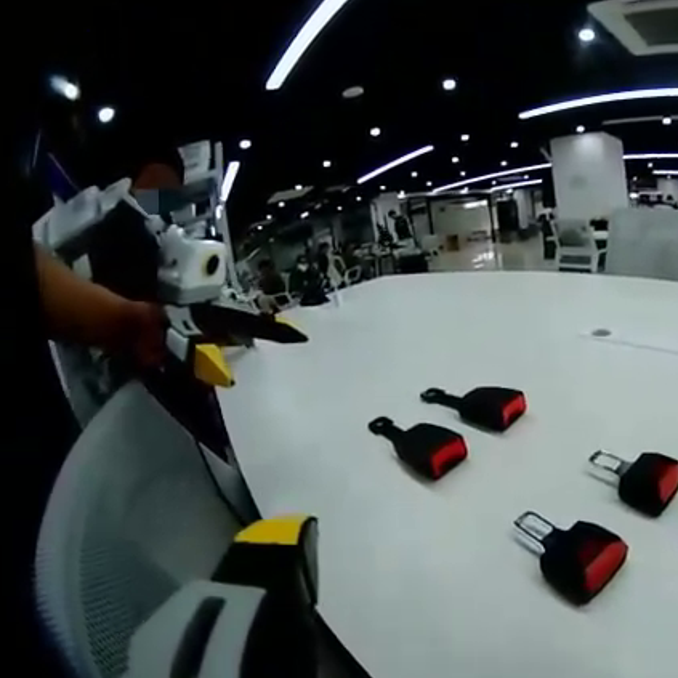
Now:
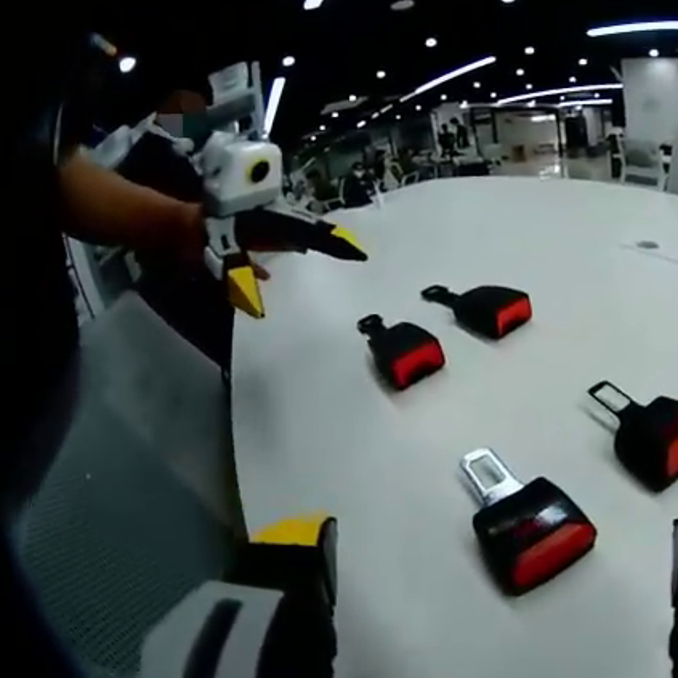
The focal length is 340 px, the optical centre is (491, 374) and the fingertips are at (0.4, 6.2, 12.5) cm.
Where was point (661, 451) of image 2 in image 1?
[654, 486]
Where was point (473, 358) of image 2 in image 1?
[486, 447]
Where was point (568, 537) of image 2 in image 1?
[612, 554]
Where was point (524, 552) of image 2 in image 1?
[587, 568]
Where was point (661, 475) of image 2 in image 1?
[657, 503]
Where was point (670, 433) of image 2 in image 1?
[657, 474]
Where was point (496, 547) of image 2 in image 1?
[560, 574]
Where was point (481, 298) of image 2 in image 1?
[482, 398]
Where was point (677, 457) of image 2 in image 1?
[665, 490]
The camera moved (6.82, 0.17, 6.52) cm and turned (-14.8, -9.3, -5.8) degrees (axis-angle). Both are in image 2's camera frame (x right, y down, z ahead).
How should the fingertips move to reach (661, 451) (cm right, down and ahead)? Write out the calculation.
In image 1: (654, 486)
Lens distortion: too large to triangulate
Estimated depth ≈ 16.5 cm
Right of the camera ≈ 9.2 cm
Down from the camera ≈ 4.2 cm
Offset = (right, down, depth) - fingertips = (9.2, 4.2, 16.5) - (0.4, 6.2, 12.5) = (8.8, -2.0, 4.0) cm
If I closed now, would that point be between the fingertips? no
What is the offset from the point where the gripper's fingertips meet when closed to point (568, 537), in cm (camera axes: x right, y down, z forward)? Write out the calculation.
In image 1: (612, 554)
Lens distortion: too large to triangulate
Estimated depth ≈ 14.0 cm
Right of the camera ≈ 3.5 cm
Down from the camera ≈ 7.5 cm
Offset = (right, down, depth) - fingertips = (3.5, 7.5, 14.0) - (0.4, 6.2, 12.5) = (3.1, 1.3, 1.5) cm
If I closed now, would that point be between the fingertips? maybe
